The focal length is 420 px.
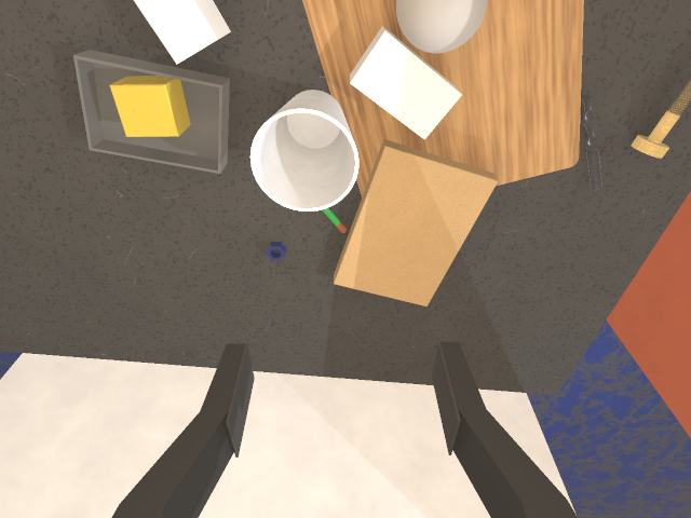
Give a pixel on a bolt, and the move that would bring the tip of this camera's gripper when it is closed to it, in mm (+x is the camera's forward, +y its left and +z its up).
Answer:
(662, 127), offset (229, -290, 156)

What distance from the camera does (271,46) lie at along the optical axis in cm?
36.0

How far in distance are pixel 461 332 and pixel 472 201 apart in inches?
8.33

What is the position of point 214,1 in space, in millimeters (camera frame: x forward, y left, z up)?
(340, 107, 211)

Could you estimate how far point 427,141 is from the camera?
0.41m

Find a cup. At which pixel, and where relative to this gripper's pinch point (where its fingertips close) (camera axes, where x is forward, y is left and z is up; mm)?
(306, 153), offset (247, 37, 137)

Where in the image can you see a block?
[404,83]

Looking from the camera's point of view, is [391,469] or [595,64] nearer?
[595,64]

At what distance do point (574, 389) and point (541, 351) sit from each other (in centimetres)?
143.8

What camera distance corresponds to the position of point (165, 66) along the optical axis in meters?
0.37

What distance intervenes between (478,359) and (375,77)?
16.44 inches

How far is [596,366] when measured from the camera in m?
1.68

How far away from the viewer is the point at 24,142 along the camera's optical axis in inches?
16.19

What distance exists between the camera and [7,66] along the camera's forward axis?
1.215ft

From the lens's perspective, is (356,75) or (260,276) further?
(260,276)

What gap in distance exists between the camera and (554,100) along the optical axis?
1.258 ft

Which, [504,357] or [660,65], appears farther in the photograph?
[504,357]

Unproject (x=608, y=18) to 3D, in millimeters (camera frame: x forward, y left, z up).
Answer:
(345, -218, 199)

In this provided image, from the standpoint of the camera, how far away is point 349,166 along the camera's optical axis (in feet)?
1.10

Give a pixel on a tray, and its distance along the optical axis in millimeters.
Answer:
[164,150], 411 millimeters

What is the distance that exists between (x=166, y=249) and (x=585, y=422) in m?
2.07

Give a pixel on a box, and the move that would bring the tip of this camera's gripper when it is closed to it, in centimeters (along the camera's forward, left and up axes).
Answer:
(411,223), offset (28.8, -7.1, 7.4)

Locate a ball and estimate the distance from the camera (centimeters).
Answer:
(439, 23), 29.1 centimeters
